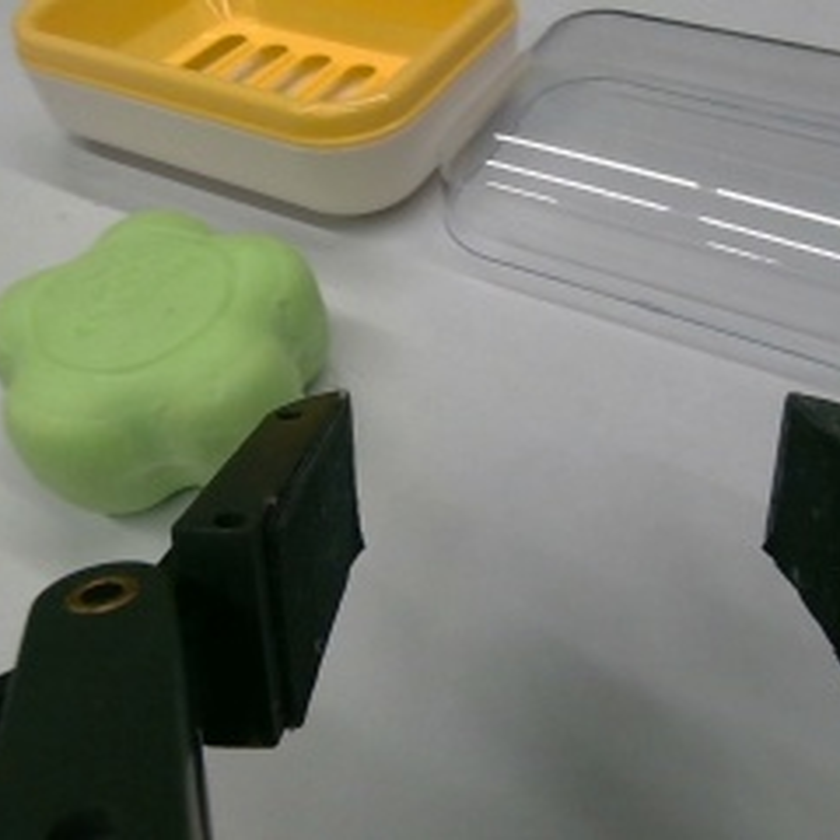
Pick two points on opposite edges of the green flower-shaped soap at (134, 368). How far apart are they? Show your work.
True span ≈ 6.1 cm
Edges: (11, 442), (306, 267)
Span in pixels = √((306 - 11)² + (442 - 267)²) = 343 px
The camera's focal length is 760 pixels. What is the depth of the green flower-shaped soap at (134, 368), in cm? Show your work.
Distance = focal length × true span / span in pixels = 760 × 6.1 / 343 = 13.5 cm
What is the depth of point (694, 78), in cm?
24.5
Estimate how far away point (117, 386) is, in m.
0.131
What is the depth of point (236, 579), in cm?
6.8
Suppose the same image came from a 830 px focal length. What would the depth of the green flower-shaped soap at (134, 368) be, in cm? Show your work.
Distance = focal length × true span / span in pixels = 830 × 6.1 / 343 = 14.8 cm
